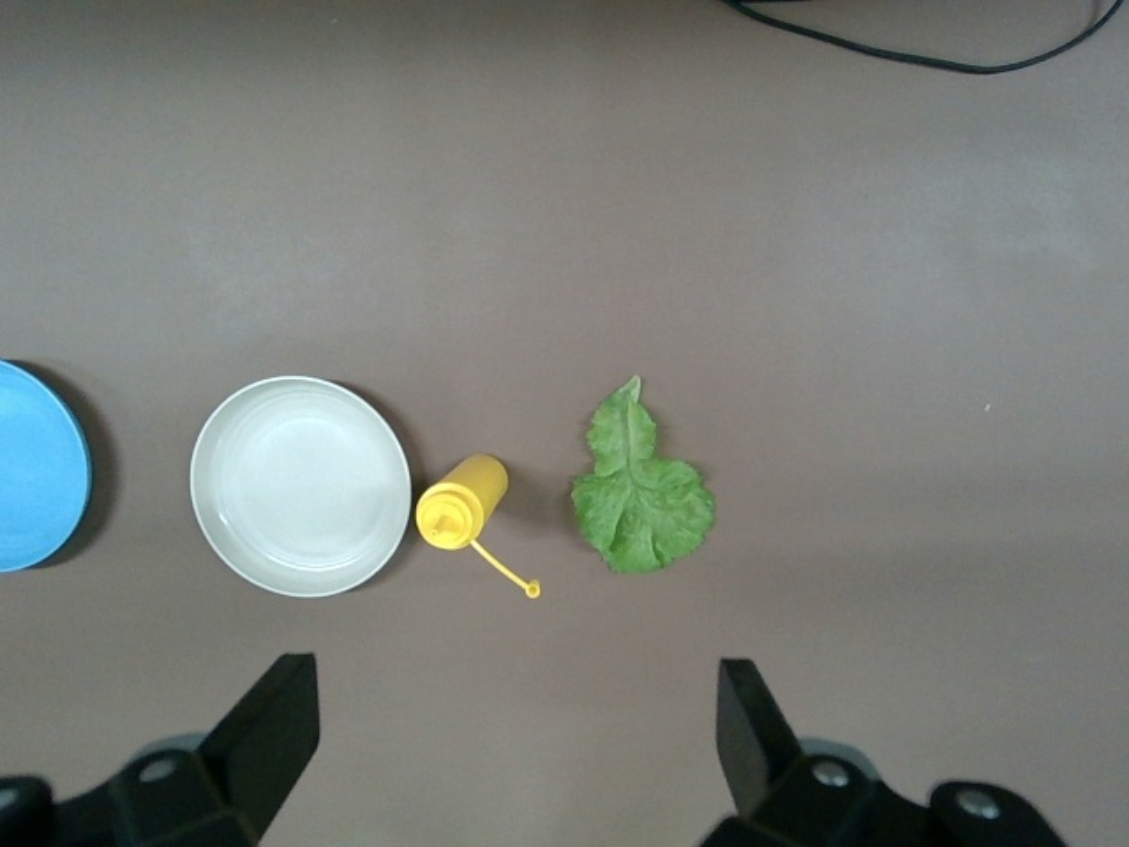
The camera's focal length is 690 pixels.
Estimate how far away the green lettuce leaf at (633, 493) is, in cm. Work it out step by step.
True span: about 13.9 cm
Opposite edges: (591, 424), (675, 559)
Apparent span = sqrt((675 - 591)^2 + (559 - 424)^2) = 159 px
Depth = focal length * true span / apparent span = 690 * 13.9 / 159 = 60.3 cm
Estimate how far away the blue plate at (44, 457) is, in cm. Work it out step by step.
True span: about 15.4 cm
Opposite edges: (45, 387), (45, 558)
Apparent span = 558 - 387 = 171 px
Depth = focal length * true span / apparent span = 690 * 15.4 / 171 = 62.1 cm
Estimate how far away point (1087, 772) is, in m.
0.620
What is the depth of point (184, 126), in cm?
58.8
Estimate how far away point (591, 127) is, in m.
0.571
